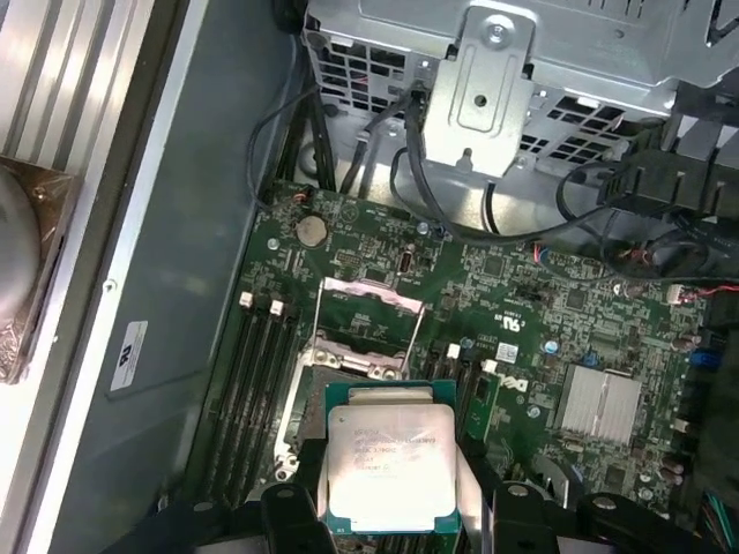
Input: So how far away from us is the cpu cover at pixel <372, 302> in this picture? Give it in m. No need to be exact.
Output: about 0.30m
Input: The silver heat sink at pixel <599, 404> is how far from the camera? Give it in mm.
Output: about 287mm
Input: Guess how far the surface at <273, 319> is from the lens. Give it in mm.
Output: about 299mm
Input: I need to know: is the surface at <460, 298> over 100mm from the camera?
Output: yes
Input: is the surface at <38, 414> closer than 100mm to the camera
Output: no
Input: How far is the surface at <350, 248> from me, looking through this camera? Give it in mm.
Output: about 307mm
